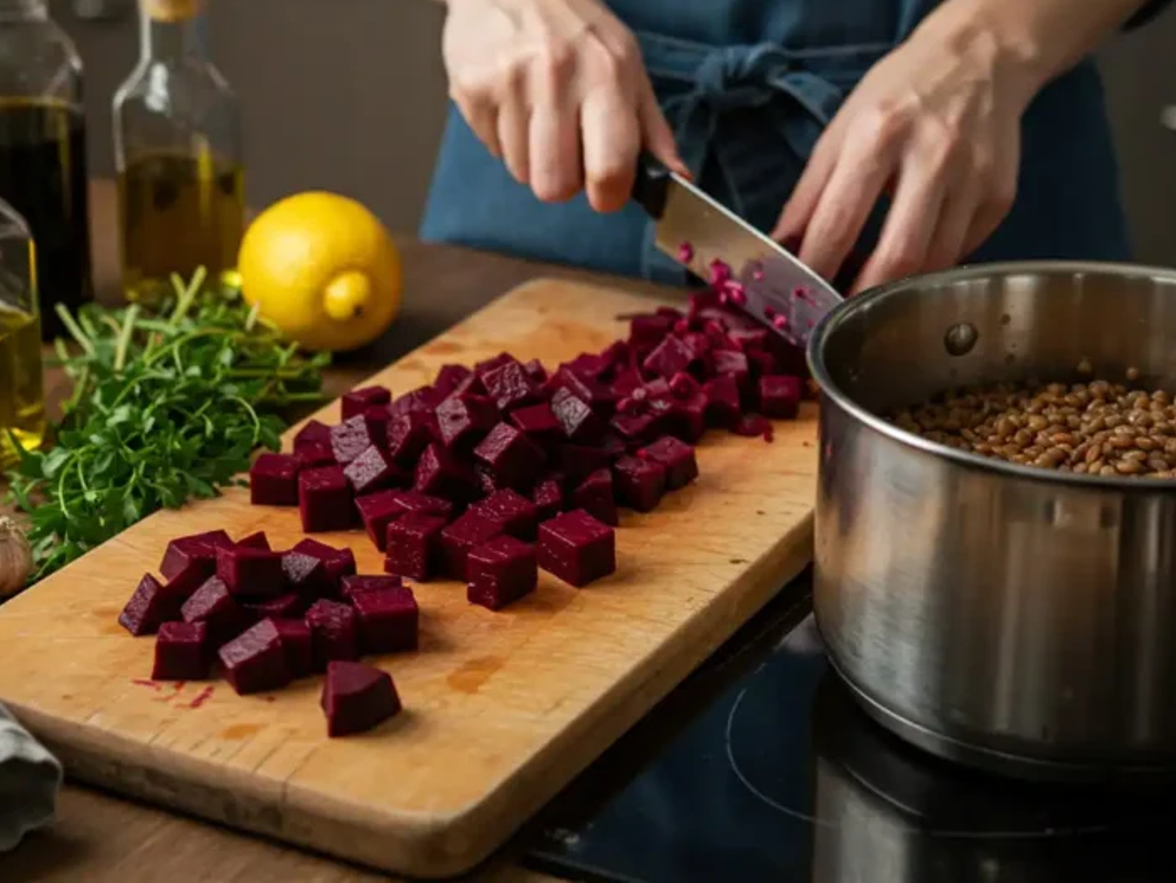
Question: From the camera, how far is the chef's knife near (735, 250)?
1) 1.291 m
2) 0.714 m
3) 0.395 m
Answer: 1)

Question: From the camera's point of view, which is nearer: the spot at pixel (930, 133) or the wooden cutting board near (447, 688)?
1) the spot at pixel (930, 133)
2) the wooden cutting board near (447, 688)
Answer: 2)

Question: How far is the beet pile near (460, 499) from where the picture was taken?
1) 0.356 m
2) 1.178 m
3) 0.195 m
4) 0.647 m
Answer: 2)

